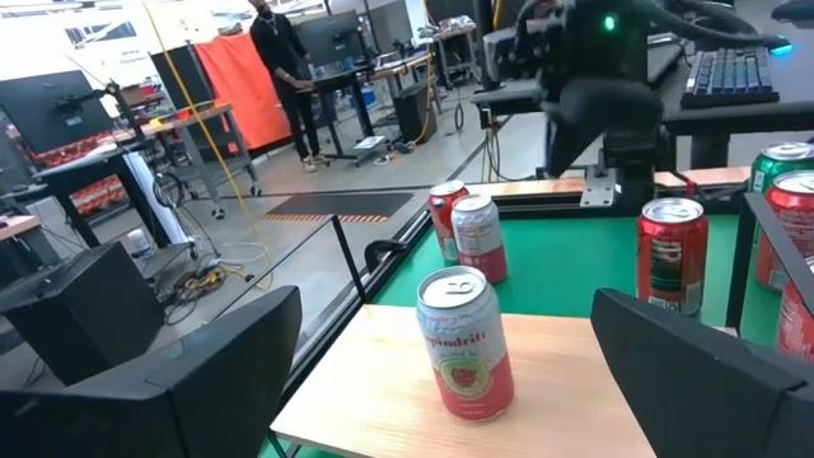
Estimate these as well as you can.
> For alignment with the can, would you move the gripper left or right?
Right, as far as I can tell.
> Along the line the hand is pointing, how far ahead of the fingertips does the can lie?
17.0 cm ahead.
